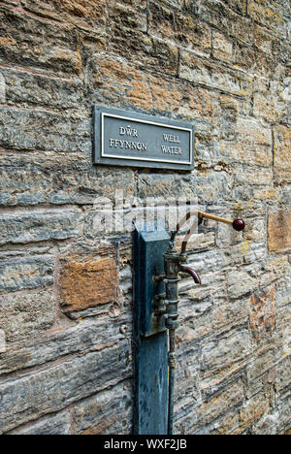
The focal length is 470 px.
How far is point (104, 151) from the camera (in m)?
1.65
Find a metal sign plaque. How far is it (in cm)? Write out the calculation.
Position in the image: (142, 140)
Edge pixels: (94, 132), (193, 149)
Apparent span = √((193 − 94)² + (149 − 132)²) = 100 px
Physical span ≈ 37.5 cm
Distance = focal length × physical span / apparent span = 470 × 37.5 / 100 = 176.2 cm
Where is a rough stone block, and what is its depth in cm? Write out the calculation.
Position in the image: (213, 75)
Edge pixels: (180, 62), (250, 89)
Apparent span = √((250 − 180)² + (89 − 62)²) = 75 px
Physical span ≈ 32.6 cm
Distance = focal length × physical span / apparent span = 470 × 32.6 / 75 = 204.3 cm
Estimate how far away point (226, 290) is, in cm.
215.7
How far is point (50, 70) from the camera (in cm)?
153.9
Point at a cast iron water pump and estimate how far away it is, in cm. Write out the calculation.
Position in the image: (159, 320)
Edge pixels: (145, 433), (186, 213)
Apparent span = √((186 − 145)² + (433 − 213)²) = 224 px
Physical span ≈ 84.6 cm
Distance = focal length × physical span / apparent span = 470 × 84.6 / 224 = 177.5 cm
